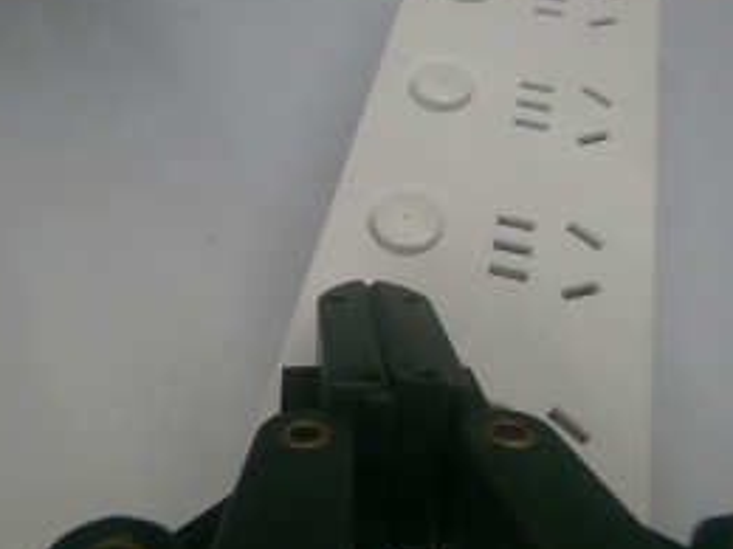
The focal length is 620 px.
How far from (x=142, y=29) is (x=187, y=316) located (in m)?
0.12

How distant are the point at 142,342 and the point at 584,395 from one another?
10.1 cm

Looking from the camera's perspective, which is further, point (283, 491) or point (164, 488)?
point (164, 488)

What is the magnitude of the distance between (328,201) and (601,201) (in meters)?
0.07

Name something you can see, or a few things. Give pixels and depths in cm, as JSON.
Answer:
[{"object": "strip", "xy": [514, 139], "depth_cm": 15.0}]

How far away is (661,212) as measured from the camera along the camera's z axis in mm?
182

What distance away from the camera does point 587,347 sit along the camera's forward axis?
4.81 inches

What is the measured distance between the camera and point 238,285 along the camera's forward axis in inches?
6.24

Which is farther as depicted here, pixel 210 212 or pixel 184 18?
pixel 184 18

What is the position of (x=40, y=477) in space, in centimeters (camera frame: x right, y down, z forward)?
(-7.3, 4.5, 12.8)

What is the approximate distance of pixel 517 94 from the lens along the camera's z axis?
0.517 ft

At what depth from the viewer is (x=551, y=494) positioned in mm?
62

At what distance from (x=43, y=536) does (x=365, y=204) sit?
0.328ft

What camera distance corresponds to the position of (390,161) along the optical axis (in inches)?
5.68

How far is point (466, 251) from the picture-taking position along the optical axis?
132 mm

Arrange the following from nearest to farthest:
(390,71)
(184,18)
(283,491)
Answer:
(283,491)
(390,71)
(184,18)

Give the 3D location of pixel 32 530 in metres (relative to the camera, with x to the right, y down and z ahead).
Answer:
(-0.072, 0.055, 0.122)

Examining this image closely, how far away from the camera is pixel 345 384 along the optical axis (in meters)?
0.07
